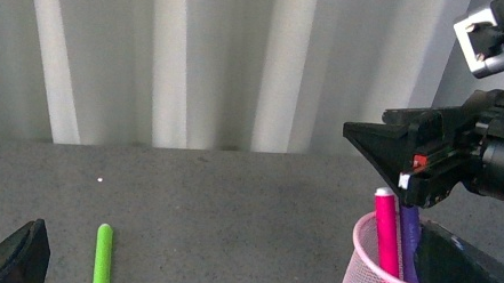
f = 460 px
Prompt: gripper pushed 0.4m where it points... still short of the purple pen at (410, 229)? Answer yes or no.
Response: no

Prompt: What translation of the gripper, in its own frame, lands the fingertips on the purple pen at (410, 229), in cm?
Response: right by 16.6cm, then down by 16.4cm, then forward by 19.4cm

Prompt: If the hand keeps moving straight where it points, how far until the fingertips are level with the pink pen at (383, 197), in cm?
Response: 20.3cm

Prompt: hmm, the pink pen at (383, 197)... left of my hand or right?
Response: right

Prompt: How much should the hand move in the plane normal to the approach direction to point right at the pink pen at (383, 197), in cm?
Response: right by 14.2cm, then down by 14.0cm

